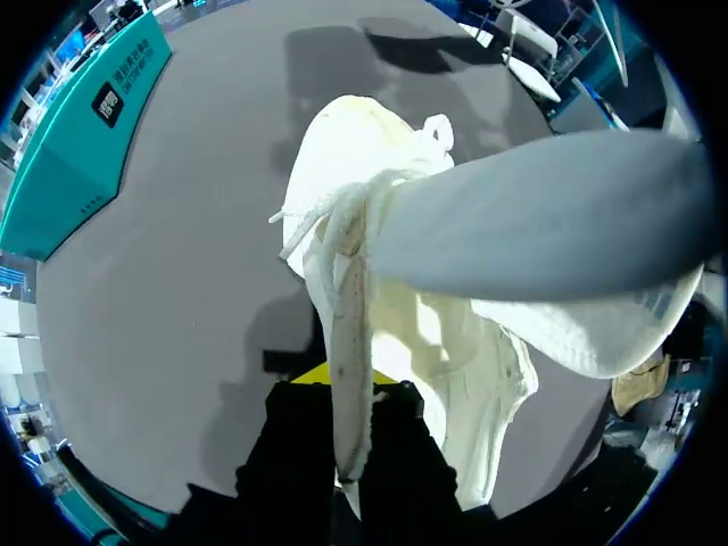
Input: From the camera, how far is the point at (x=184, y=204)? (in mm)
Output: 170 millimeters
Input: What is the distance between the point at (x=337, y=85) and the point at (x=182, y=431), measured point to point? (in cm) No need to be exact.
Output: 38 centimeters
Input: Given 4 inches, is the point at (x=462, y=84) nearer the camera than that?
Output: no
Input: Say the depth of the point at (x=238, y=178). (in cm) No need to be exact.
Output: 18 centimeters
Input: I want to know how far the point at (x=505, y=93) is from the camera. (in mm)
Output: 227 millimeters
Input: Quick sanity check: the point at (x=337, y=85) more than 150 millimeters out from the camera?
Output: yes
